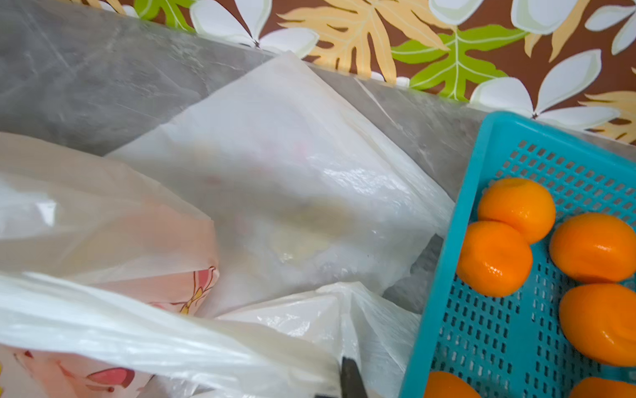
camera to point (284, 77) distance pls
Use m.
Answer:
0.415 metres
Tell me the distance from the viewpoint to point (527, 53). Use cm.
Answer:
40.2 centimetres
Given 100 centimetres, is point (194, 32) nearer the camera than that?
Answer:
Yep
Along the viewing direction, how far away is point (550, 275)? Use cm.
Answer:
30.7 centimetres
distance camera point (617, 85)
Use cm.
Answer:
39.5 centimetres
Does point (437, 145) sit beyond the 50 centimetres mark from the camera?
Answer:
Nope
